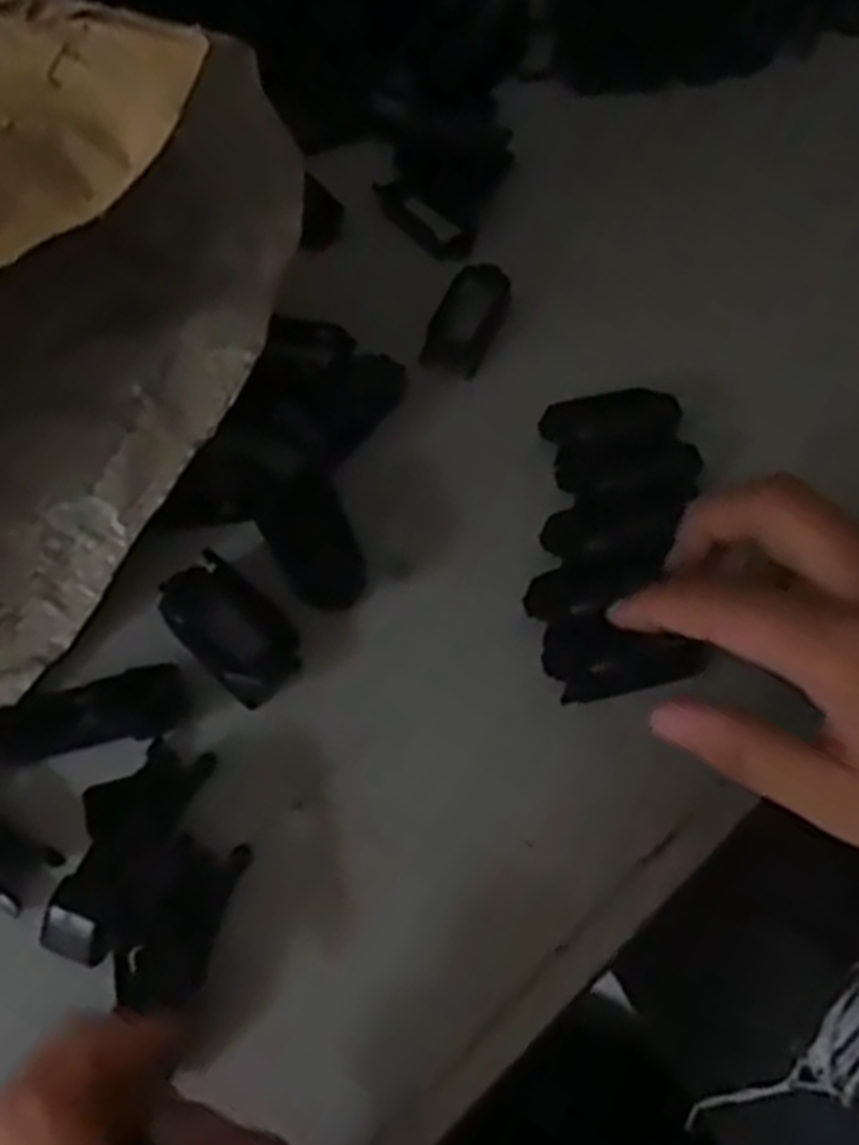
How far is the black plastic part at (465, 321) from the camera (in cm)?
44.8
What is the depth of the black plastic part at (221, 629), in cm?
37.8
